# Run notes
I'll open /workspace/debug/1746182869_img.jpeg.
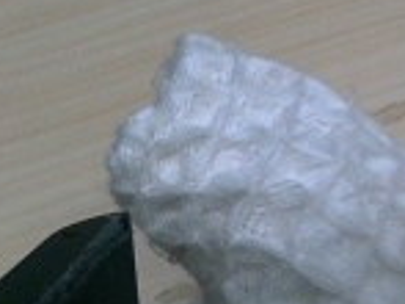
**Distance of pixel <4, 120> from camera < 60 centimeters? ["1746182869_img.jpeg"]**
Yes

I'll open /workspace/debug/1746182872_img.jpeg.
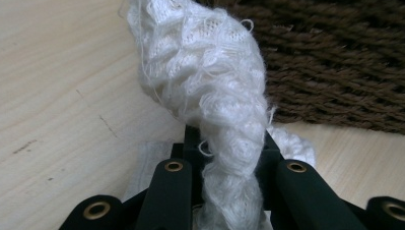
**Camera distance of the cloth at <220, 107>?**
6.5 centimeters

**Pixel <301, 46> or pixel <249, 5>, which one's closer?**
Pixel <249, 5>

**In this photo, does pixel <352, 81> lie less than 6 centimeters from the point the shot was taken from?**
No

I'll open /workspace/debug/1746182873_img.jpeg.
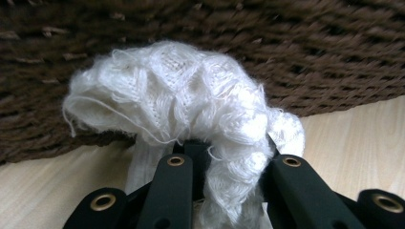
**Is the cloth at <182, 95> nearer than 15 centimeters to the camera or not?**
Yes

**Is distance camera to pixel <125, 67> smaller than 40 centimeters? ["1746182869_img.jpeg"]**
Yes

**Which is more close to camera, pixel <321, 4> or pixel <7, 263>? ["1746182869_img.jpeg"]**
Pixel <7, 263>

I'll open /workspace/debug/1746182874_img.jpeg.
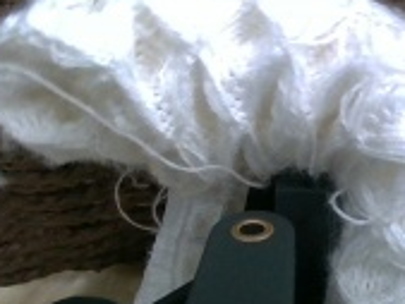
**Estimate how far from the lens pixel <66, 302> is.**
7.0 centimeters

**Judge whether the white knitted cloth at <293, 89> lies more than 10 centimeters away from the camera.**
No

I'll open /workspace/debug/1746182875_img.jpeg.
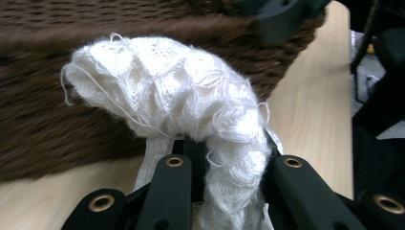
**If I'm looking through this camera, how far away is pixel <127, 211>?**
6.0 centimeters

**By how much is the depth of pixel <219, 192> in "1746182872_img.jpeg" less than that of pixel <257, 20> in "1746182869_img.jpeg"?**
15.9 centimeters

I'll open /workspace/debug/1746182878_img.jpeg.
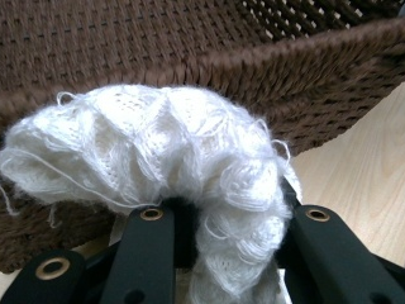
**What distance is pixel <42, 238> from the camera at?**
11.5 centimeters

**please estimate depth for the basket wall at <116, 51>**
24.0 centimeters

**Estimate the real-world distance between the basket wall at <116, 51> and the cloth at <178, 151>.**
20.9 centimeters

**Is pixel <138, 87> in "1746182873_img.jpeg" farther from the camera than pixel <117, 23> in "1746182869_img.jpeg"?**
No

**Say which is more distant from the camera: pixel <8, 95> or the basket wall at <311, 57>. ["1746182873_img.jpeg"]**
The basket wall at <311, 57>

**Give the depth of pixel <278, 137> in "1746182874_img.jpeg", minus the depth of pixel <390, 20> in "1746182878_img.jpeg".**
-3.5 centimeters

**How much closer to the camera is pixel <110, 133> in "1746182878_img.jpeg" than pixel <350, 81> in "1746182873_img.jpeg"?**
7.3 centimeters

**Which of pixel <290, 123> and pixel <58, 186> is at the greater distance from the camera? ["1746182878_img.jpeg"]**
Pixel <290, 123>

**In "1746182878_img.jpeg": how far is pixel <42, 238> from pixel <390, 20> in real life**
16.9 centimeters

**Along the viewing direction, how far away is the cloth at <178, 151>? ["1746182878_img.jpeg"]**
6.5 centimeters

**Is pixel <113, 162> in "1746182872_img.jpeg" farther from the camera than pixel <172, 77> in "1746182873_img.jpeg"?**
Yes

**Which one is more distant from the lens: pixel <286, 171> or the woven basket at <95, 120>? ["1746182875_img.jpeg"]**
The woven basket at <95, 120>

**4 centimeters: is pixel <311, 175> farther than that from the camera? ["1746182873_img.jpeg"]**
Yes

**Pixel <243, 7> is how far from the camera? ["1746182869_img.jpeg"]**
23.7 centimeters

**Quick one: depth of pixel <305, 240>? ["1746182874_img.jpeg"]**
8.0 centimeters

